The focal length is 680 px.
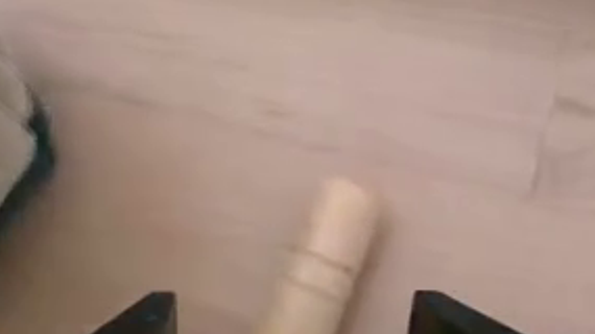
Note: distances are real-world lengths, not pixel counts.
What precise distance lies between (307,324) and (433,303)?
57 millimetres

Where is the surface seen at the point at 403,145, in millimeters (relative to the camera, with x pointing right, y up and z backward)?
(25, 5, -170)

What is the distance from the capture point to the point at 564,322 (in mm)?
151

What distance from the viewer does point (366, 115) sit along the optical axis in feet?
0.572

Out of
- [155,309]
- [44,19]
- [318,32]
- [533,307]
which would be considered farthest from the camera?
[44,19]

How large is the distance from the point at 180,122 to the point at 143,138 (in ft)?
0.038

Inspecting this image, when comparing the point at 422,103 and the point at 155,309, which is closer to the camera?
the point at 155,309

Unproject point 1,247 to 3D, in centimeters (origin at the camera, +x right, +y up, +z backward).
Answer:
(-8.4, -2.3, -18.1)

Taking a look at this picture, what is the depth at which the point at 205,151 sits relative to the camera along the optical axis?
17.9 centimetres

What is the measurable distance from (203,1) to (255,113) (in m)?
0.040

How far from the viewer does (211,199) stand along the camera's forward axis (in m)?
0.174

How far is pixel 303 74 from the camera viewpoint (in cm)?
18.1

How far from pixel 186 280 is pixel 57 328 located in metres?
0.037

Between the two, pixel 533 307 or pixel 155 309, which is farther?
pixel 533 307

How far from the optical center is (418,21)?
0.590 ft

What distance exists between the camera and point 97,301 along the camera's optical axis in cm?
17.1

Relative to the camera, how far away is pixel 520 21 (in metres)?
0.175

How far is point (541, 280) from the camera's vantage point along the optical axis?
154mm

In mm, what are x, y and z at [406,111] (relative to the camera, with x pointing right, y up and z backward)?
(26, 13, -173)

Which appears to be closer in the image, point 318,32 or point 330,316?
point 330,316

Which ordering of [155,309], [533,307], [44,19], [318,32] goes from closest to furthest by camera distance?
[155,309]
[533,307]
[318,32]
[44,19]

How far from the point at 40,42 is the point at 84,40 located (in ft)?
0.050

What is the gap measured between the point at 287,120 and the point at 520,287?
0.069 m
